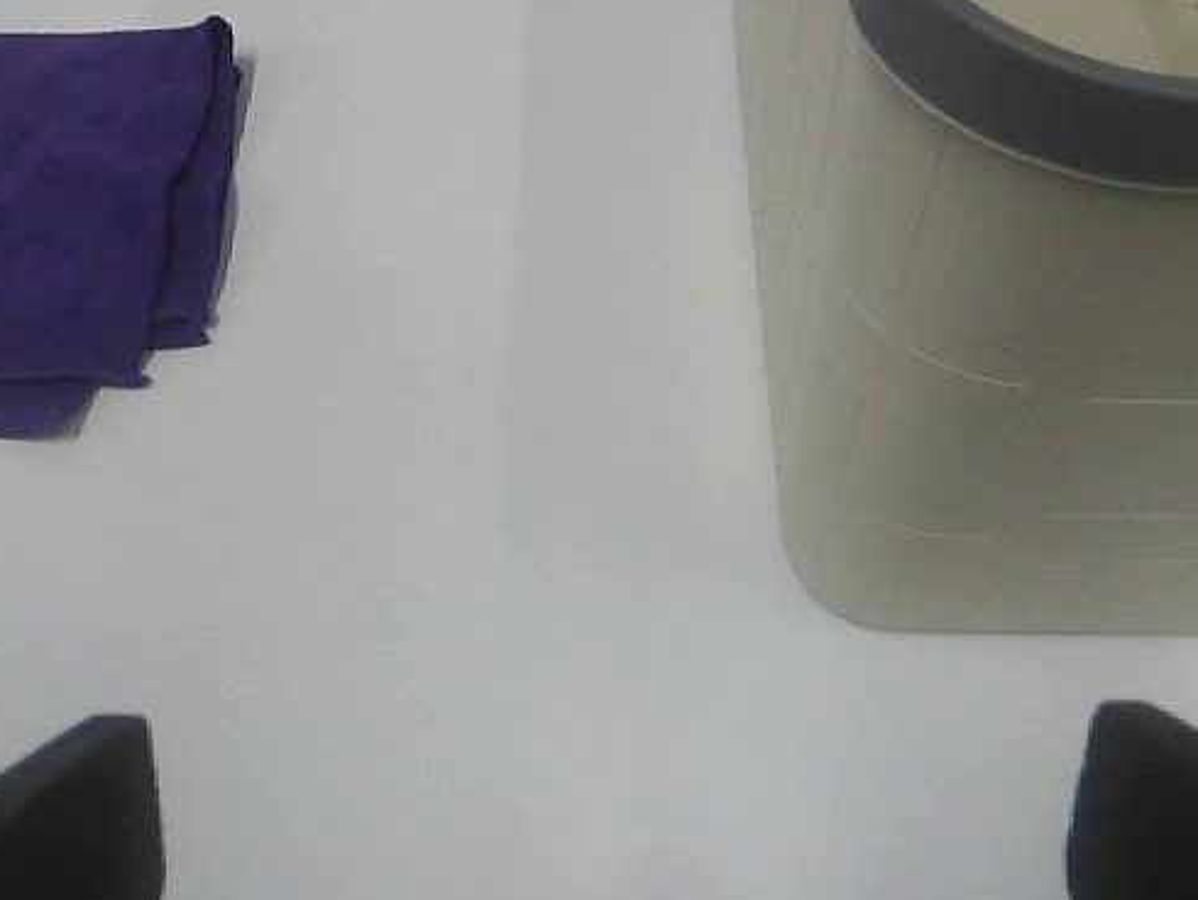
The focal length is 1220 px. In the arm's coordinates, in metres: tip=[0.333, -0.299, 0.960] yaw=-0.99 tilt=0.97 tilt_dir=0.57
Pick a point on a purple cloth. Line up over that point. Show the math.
Purple cloth: at (33, 182)
Where the gripper would land: below the picture
Offset right in the picture ≈ -0.197 m
Offset up in the picture ≈ 0.298 m
Picture right, in the arm's axes = (cos(yaw), sin(yaw)) = (cos(-0.99), sin(-0.99)) = (0.549, -0.836)
Picture up, in the arm's axes = (-sin(yaw), cos(yaw)) = (0.836, 0.549)
Move = offset right * picture right + offset up * picture up = -0.197 * (0.549, -0.836) + 0.298 * (0.836, 0.549) = (0.141, 0.328) m
Goal = tip + move = (0.333, -0.299) + (0.141, 0.328) = (0.474, 0.029) m
Distance to move = sqrt(0.141^2 + 0.328^2) = 0.357 m
Lined up before moving (within 0.02 m)? 0.357 >= 0.02, so no
